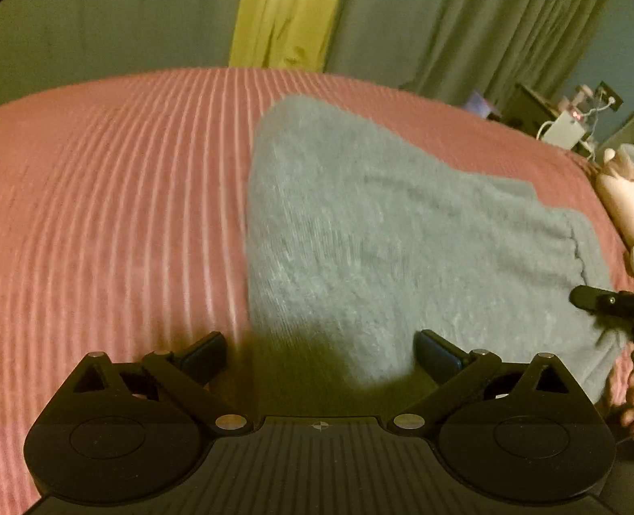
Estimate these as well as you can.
Find the real distance, not the image one, between the point at (100, 160) and the point at (74, 236).
Answer: 8.6 centimeters
Find the real distance, not the image one, between the point at (159, 90) and the point at (82, 248).
Answer: 24.2 centimeters
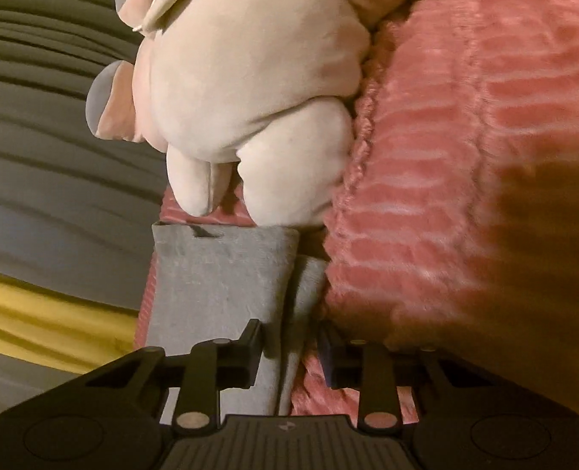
Find the real distance, not the image one, between the point at (252, 455) and the point at (312, 241).
Answer: 10.9 centimeters
Find the real distance, not the image one, between the point at (344, 103) and the point at (293, 332).
Answer: 10.1 centimeters
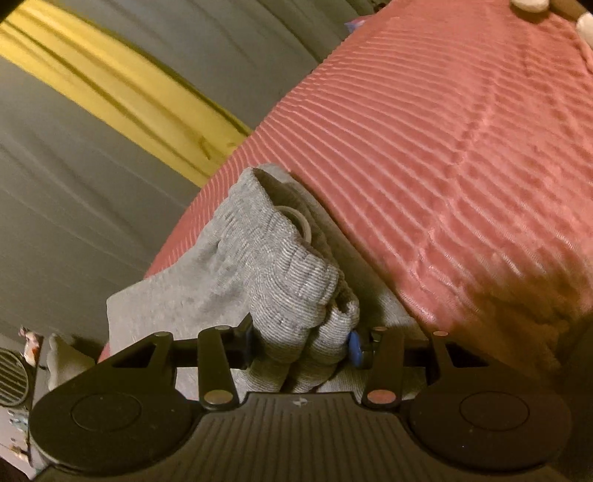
Find the real distance, not the image one, between the point at (316, 464) and the point at (192, 125).
Answer: 118.8 centimeters
Find the real distance, not the image one, between the point at (391, 281) and the point at (164, 95).
Answer: 111.1 centimeters
